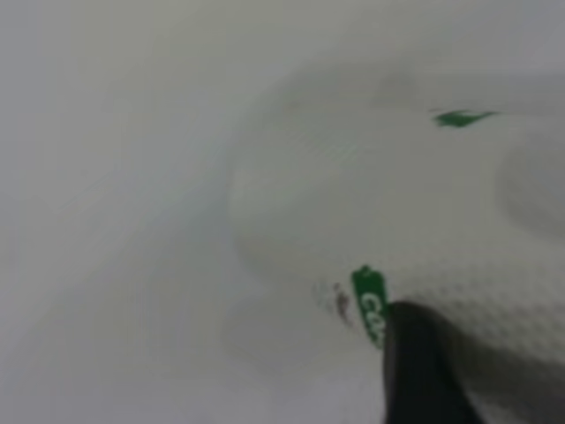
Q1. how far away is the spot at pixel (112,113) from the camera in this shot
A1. roughly 28.6 centimeters

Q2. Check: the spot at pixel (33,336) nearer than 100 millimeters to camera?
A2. no

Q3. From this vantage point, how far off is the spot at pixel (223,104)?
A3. roughly 25.0 centimeters

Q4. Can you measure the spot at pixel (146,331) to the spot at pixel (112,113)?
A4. roughly 11.5 centimeters

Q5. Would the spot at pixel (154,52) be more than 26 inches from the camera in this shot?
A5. no

